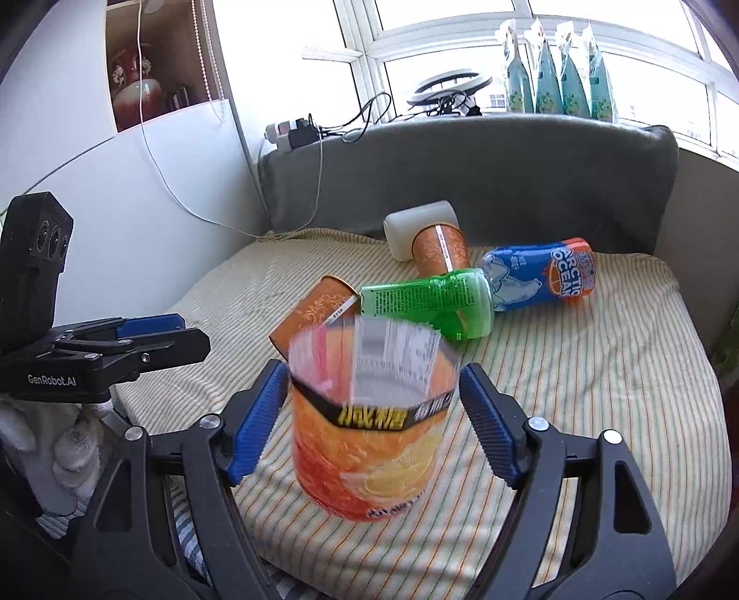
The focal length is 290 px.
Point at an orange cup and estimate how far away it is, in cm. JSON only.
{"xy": [439, 246], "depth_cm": 30.5}
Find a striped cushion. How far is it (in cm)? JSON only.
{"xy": [555, 365], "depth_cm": 20.6}
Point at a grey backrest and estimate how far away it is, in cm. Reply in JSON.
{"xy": [519, 177], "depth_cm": 35.9}
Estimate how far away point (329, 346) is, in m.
0.116
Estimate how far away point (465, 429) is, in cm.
18.4
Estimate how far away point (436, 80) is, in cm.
65.6
